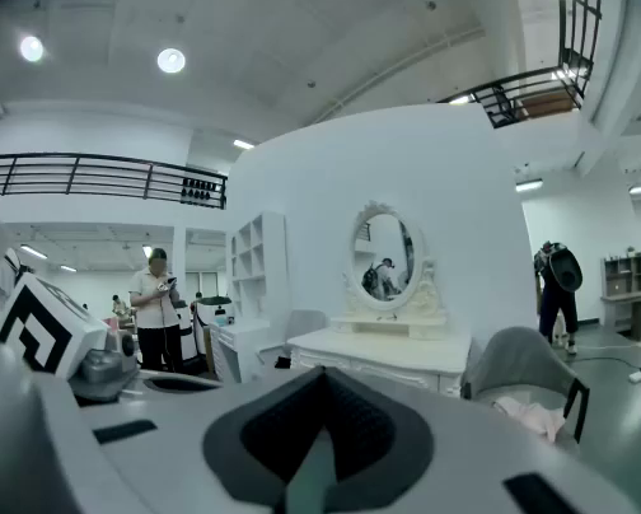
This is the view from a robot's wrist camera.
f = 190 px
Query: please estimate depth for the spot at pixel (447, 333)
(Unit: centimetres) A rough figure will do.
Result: 87 cm
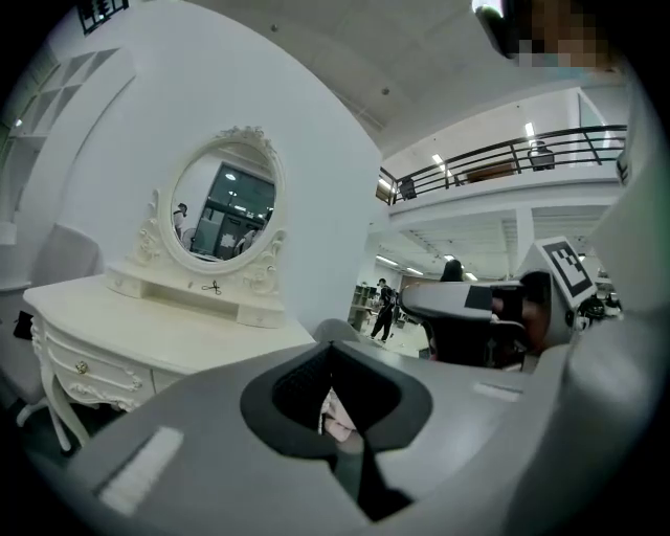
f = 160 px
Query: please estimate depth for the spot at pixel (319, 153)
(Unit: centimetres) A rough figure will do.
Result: 82 cm
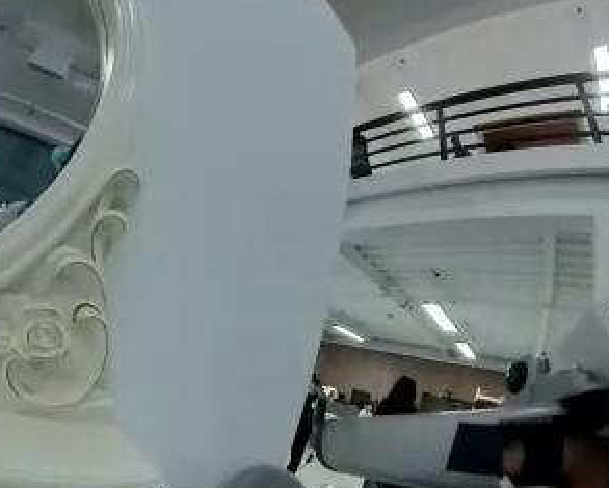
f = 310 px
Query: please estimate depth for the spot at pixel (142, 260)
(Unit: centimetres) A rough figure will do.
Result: 40 cm
